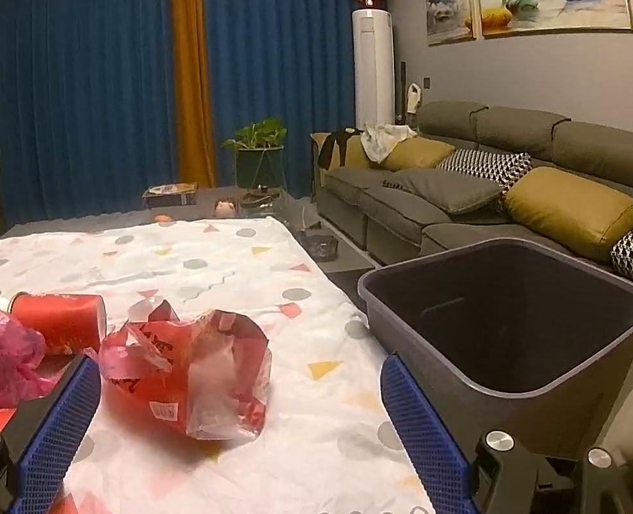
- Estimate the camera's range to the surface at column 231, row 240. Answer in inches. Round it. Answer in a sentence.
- The surface at column 231, row 240 appears at a camera distance of 23 in.
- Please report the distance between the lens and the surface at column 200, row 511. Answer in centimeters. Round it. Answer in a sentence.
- The camera is separated from the surface at column 200, row 511 by 18 cm.
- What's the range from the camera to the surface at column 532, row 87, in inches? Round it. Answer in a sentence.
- The surface at column 532, row 87 is at a depth of 75 in.
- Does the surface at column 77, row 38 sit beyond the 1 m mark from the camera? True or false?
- true
